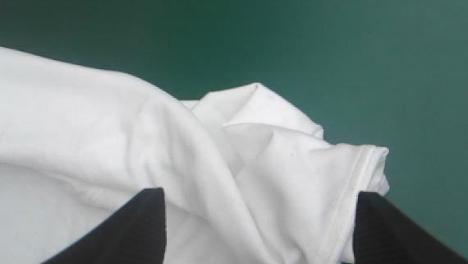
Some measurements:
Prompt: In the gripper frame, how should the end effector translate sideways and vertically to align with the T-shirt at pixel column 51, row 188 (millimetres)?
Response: 155 to the left / 90 down

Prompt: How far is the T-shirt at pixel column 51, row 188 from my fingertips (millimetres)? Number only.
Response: 243

